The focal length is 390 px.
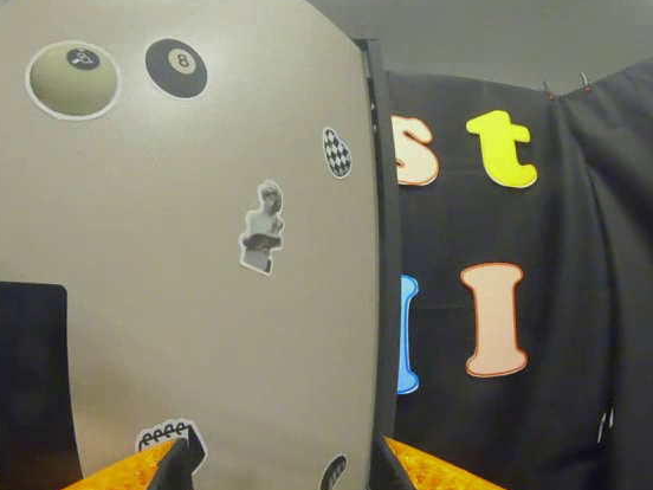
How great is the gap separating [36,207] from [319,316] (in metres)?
0.186

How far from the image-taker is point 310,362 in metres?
0.232

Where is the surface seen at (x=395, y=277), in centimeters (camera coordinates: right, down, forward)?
(6.1, 3.1, 32.7)

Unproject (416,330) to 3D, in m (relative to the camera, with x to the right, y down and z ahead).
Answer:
(0.196, 0.202, 0.774)

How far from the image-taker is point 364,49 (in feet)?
1.271

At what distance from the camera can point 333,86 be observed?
12.19 inches

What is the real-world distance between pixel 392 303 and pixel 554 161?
90.3 cm

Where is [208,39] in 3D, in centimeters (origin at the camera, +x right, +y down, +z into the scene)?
(-6.5, -14.4, 19.1)

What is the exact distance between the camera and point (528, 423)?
0.725m

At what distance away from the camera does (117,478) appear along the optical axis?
88 mm

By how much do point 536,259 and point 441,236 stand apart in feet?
0.848

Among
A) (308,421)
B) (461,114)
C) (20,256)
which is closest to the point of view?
(20,256)

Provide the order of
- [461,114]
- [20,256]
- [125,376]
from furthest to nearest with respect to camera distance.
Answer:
[461,114] → [125,376] → [20,256]

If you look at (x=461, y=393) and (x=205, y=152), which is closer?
(x=205, y=152)

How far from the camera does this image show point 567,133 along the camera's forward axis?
36.78 inches

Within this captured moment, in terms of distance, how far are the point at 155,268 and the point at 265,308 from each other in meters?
0.074

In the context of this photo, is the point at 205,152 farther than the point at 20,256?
Yes

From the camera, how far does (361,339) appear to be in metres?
0.290

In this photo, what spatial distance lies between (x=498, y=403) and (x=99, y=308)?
0.877 m

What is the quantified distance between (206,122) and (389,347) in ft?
0.813

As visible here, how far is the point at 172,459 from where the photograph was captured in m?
0.110

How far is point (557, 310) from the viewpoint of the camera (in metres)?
0.786

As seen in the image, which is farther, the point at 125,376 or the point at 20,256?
the point at 125,376
